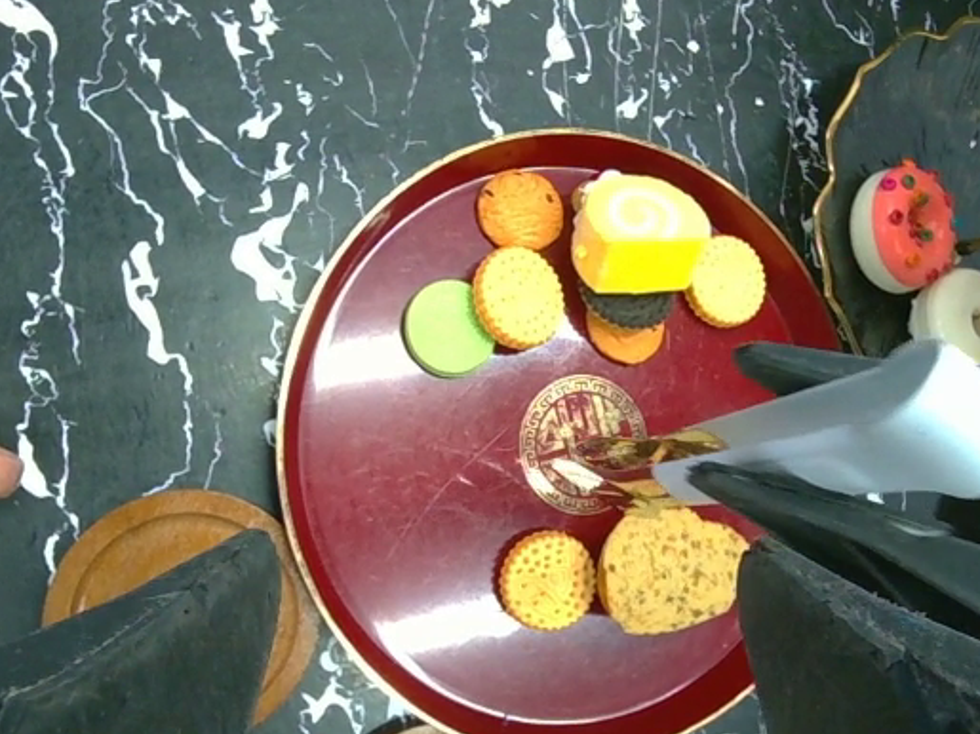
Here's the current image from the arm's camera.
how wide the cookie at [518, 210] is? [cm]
4.4 cm
